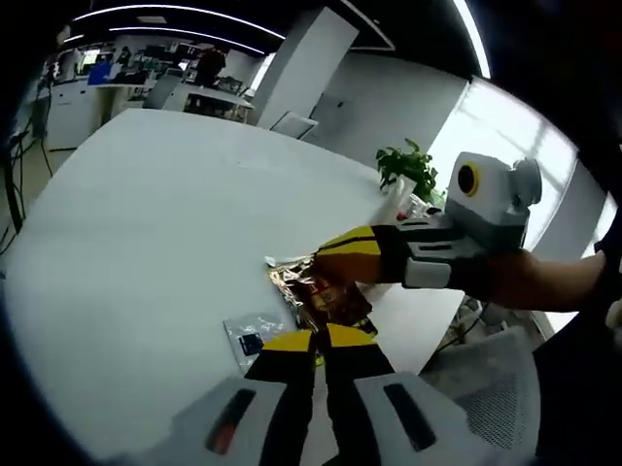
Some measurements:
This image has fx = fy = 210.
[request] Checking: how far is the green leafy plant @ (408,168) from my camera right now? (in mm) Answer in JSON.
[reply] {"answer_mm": 907}
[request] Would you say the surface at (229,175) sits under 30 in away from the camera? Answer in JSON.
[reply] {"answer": true}
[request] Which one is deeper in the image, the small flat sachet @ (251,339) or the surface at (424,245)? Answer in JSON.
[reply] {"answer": "small flat sachet @ (251,339)"}
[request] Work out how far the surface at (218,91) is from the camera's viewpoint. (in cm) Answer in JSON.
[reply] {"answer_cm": 226.4}
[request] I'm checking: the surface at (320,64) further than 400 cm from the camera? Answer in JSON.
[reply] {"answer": false}
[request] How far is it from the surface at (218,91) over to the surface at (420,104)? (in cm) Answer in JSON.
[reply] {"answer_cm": 291.2}
